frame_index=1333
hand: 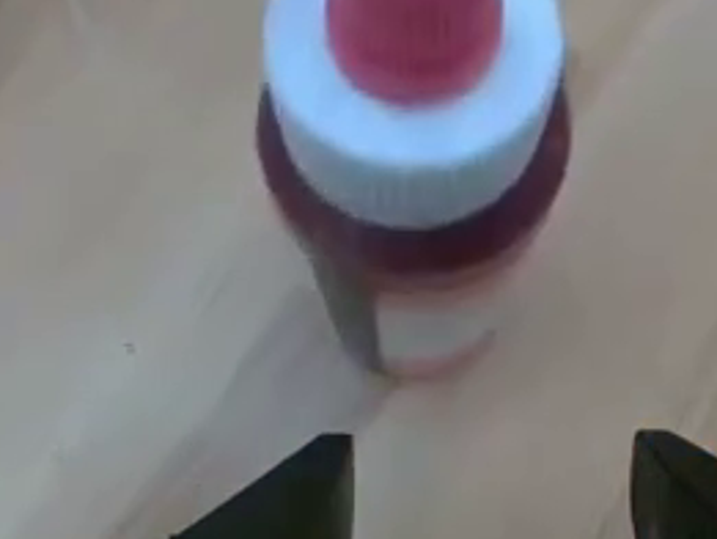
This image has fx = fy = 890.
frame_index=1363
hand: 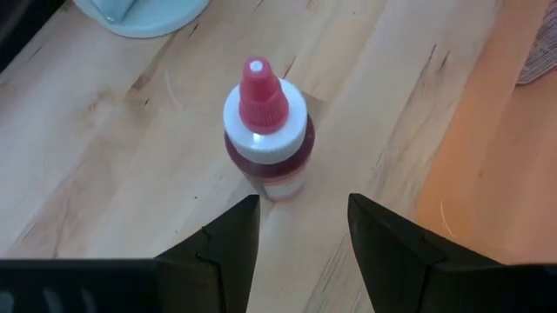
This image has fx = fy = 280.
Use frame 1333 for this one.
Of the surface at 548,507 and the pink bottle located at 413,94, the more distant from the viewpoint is the surface at 548,507.
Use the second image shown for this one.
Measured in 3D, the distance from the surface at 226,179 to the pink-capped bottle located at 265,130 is 10.0 cm.
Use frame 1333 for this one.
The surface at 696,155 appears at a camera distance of 17.5 cm.
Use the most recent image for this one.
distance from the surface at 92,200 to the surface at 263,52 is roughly 15.2 cm
